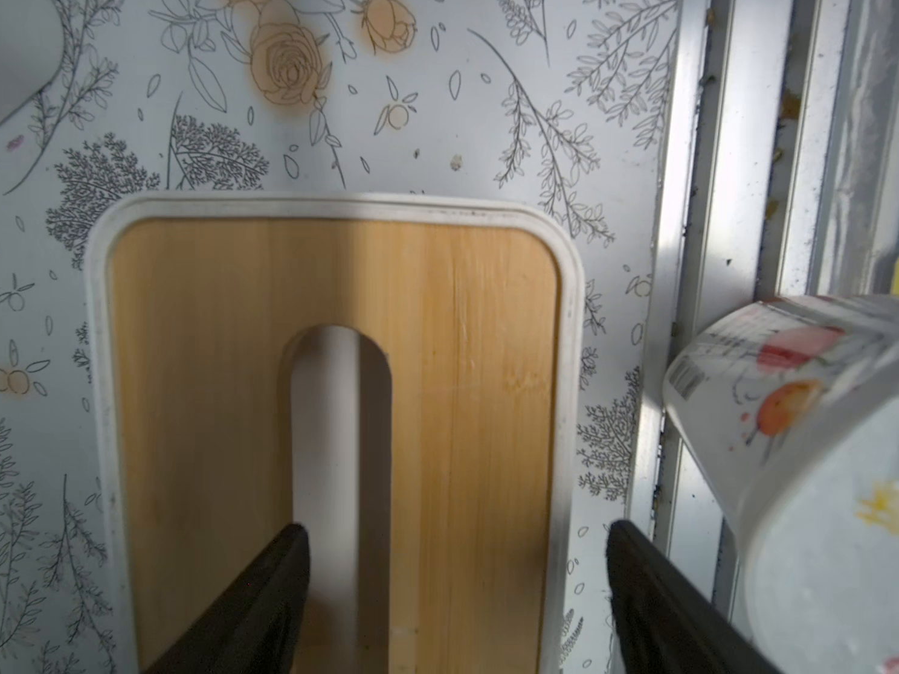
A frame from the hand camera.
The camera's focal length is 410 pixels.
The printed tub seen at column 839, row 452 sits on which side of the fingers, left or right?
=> right
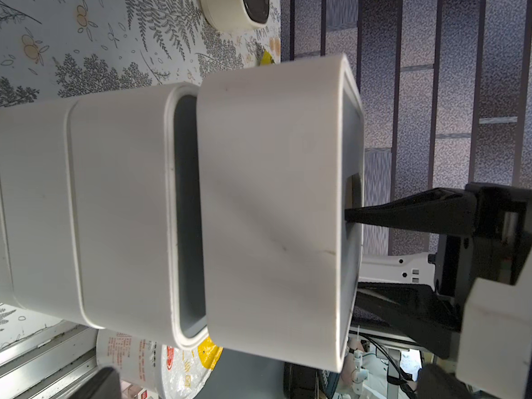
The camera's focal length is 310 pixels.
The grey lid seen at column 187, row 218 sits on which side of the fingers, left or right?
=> left
